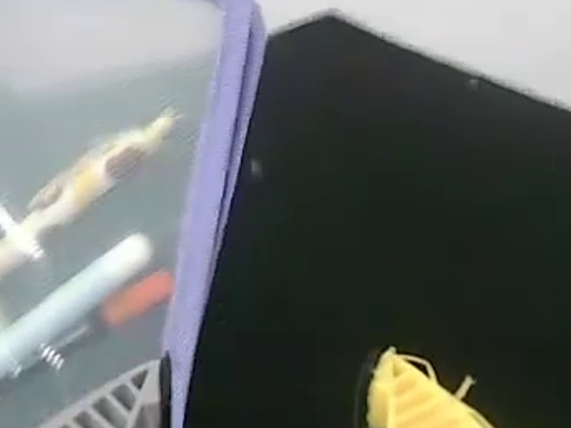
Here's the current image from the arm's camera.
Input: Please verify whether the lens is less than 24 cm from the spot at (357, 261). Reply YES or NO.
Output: NO.
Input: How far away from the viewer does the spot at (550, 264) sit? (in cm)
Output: 45.2 cm.
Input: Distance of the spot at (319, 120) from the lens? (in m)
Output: 0.561 m.
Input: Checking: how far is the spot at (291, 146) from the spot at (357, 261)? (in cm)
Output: 12.6 cm.
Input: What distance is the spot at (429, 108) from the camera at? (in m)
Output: 0.601 m.
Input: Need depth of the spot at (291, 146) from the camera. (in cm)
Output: 52.5 cm.
